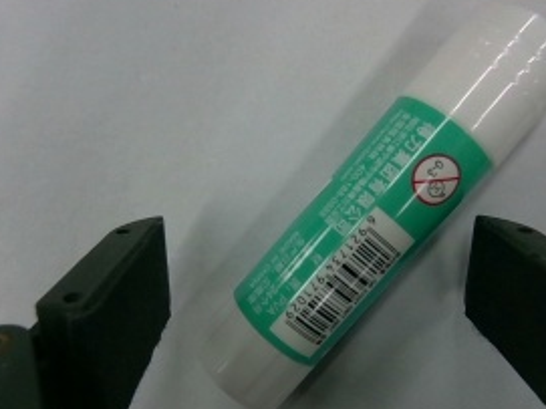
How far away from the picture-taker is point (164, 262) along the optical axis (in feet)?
0.293

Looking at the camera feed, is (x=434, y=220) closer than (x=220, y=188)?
Yes

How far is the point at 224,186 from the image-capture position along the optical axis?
4.45 inches

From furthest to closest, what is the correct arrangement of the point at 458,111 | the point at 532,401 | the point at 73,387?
the point at 532,401 → the point at 458,111 → the point at 73,387

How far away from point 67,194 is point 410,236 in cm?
8.8

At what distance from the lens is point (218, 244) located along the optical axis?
113 mm

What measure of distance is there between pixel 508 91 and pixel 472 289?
0.132 ft

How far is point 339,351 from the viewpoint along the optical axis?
0.364 feet

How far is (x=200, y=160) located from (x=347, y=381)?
0.068m

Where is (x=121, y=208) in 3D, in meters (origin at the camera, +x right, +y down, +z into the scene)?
(-0.040, 0.001, 0.116)

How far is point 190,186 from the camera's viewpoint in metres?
0.114

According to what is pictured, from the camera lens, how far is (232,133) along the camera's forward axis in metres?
0.113

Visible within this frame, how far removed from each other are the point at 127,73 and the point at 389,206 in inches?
2.99

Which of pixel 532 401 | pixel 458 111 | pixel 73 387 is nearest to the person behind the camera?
pixel 73 387

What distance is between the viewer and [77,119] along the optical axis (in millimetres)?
117

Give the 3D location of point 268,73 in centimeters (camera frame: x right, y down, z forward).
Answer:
(-0.1, -3.3, 11.2)

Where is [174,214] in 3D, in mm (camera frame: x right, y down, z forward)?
(-26, 3, 115)

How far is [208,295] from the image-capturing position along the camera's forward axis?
114mm

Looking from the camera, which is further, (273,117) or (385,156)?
(273,117)

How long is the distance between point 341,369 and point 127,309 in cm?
6.1

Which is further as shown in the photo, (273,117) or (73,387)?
(273,117)

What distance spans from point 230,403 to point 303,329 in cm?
4.0

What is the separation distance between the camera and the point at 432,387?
0.356 ft
